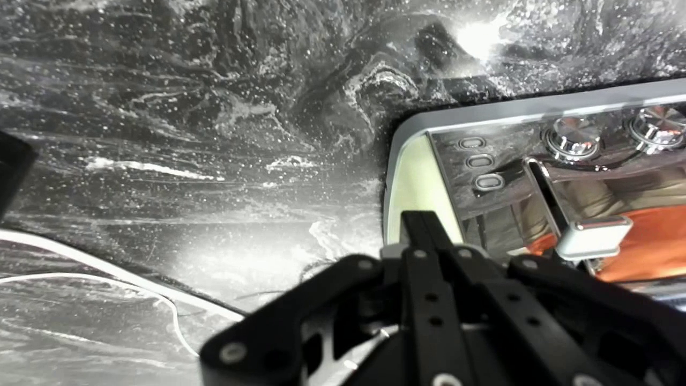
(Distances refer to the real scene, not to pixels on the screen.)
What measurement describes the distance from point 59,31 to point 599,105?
1.124 ft

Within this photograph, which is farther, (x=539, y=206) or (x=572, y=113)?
(x=572, y=113)

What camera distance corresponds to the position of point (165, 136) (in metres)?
0.285

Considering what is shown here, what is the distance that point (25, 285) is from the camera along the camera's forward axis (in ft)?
1.355

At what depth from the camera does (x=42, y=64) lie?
0.771 ft

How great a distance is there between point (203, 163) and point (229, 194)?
0.134 feet

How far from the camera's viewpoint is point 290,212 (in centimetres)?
36.6

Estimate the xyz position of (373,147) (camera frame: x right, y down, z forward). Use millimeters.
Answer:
(22, -38, 315)

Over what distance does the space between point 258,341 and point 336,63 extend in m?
0.205

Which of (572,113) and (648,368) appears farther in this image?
(572,113)

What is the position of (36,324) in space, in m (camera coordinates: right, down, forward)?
(-0.378, 0.159, 0.480)

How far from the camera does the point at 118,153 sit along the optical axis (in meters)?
0.292

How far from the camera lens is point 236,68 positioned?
0.250 m

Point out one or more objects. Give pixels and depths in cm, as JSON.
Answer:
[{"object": "knobs", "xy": [572, 138], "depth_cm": 25.0}, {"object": "lever", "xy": [594, 238], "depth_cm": 22.5}]

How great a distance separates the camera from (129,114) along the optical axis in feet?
0.880

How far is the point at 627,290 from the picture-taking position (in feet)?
0.353

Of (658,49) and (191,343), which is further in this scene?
(191,343)

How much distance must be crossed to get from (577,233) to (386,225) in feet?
0.573
